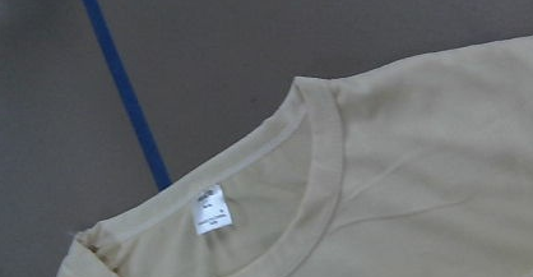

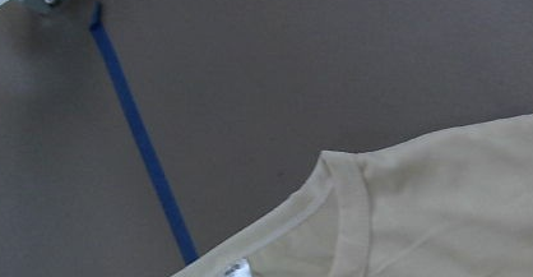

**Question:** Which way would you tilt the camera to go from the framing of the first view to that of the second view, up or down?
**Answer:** Up

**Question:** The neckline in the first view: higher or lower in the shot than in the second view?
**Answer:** Higher

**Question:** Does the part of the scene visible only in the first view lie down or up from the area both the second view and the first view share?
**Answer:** Down

